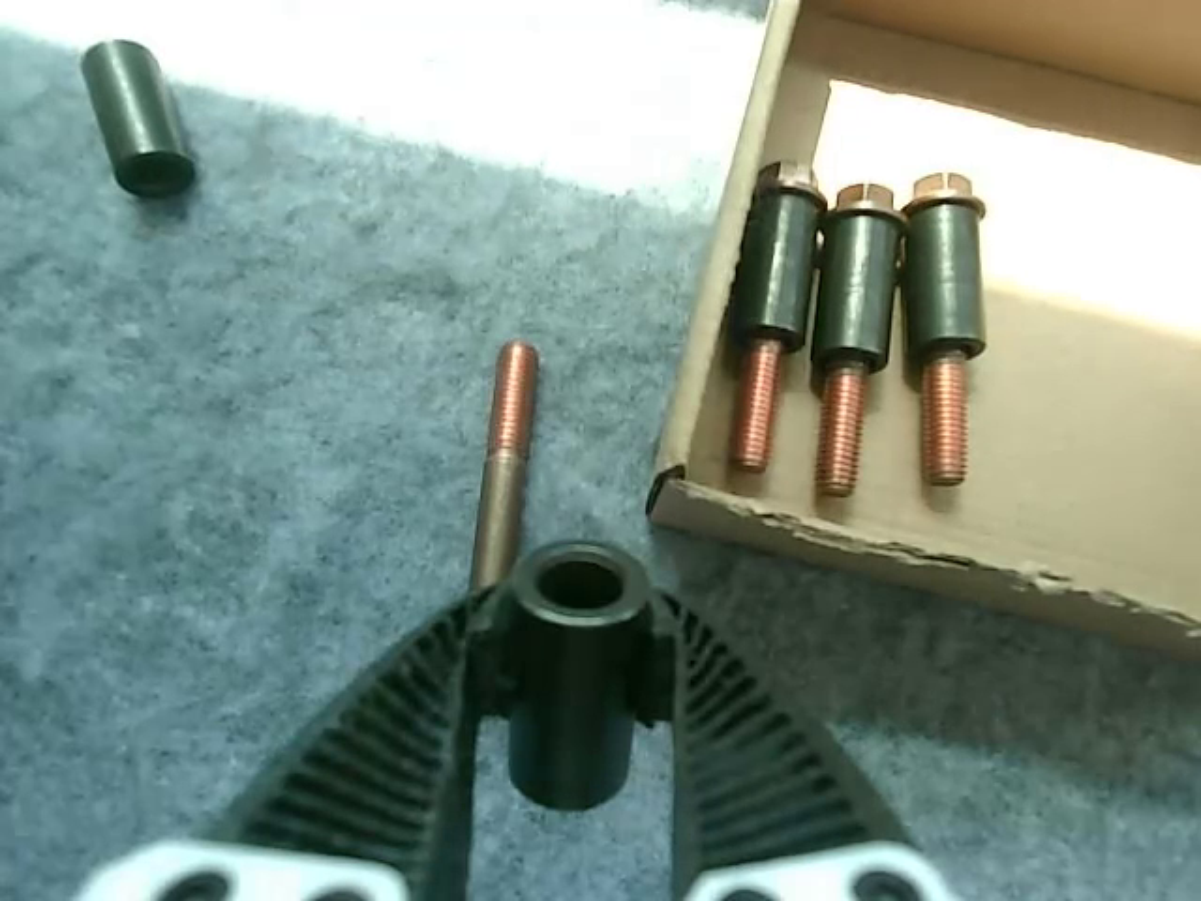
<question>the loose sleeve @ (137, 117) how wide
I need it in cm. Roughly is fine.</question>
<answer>2 centimeters</answer>
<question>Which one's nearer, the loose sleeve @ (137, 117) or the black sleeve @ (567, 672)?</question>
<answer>the black sleeve</answer>
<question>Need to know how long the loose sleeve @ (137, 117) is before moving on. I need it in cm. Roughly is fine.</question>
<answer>4 centimeters</answer>
